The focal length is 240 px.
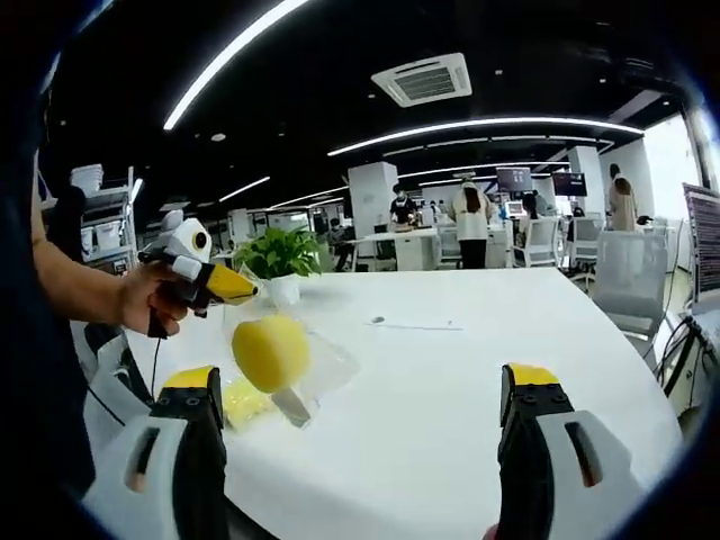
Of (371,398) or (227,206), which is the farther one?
(227,206)

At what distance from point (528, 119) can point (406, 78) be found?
97.25 inches

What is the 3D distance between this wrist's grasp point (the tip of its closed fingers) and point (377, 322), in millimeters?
563

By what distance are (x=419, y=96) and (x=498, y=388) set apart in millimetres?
2850

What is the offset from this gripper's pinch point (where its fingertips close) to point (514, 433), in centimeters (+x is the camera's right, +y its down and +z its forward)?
(4.3, 0.4, -7.3)

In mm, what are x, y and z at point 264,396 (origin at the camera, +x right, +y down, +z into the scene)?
(-175, 238, 356)

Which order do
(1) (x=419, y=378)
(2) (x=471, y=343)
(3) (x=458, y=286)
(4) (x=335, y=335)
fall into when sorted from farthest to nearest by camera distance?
1. (3) (x=458, y=286)
2. (4) (x=335, y=335)
3. (2) (x=471, y=343)
4. (1) (x=419, y=378)

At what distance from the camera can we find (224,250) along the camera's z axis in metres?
5.307

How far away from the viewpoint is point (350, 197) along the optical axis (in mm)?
6142

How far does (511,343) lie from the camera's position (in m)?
0.428

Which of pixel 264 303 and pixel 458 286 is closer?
pixel 458 286

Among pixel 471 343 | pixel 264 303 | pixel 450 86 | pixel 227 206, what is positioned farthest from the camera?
pixel 227 206

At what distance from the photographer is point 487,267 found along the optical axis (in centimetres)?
280.0

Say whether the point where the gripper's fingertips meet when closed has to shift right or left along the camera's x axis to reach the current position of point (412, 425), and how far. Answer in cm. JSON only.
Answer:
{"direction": "right", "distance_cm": 6.4}

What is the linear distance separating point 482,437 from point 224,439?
0.396 m

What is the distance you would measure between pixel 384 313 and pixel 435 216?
5197mm

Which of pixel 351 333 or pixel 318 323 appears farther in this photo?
pixel 318 323

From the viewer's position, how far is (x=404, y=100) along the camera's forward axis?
7.458 ft

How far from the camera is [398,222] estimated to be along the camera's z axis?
4.439 meters

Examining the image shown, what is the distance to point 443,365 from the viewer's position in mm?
424

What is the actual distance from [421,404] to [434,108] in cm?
374.1

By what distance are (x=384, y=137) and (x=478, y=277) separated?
12.036 feet

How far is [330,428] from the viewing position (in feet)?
0.993

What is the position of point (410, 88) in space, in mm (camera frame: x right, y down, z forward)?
(518, -1900, 1986)

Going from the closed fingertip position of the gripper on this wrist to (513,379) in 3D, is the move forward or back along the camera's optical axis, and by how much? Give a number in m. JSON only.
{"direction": "back", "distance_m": 0.051}

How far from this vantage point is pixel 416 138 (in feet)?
14.552

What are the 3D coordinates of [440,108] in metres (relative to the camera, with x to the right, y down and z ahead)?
(1.183, -2.359, 2.857)
